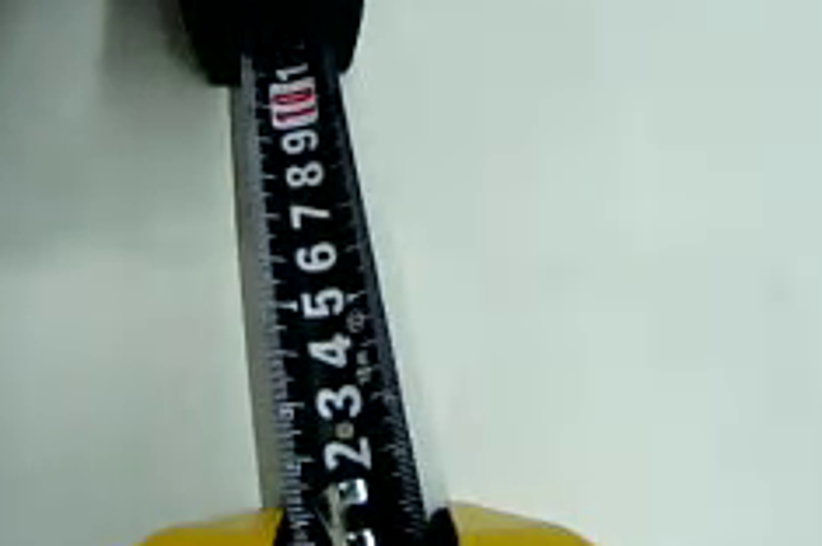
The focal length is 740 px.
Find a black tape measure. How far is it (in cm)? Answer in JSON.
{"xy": [309, 285], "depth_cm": 14.1}
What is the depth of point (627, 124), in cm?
17.6
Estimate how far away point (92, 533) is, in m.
0.126
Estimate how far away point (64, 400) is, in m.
0.141
